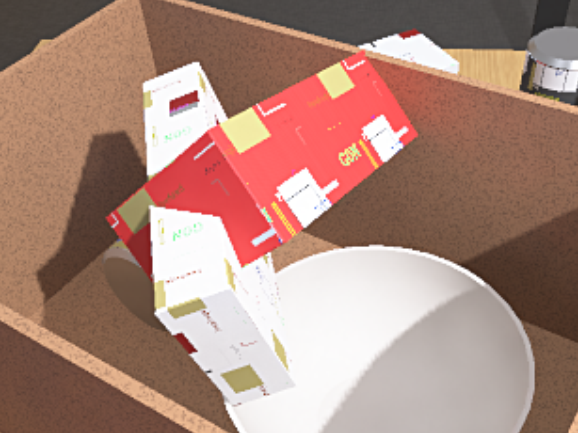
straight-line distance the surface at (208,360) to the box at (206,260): 53 millimetres
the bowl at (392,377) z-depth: 459 millimetres
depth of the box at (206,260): 322 millimetres
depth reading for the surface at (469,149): 434 millimetres
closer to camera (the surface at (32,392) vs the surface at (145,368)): the surface at (32,392)
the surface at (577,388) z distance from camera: 447 millimetres
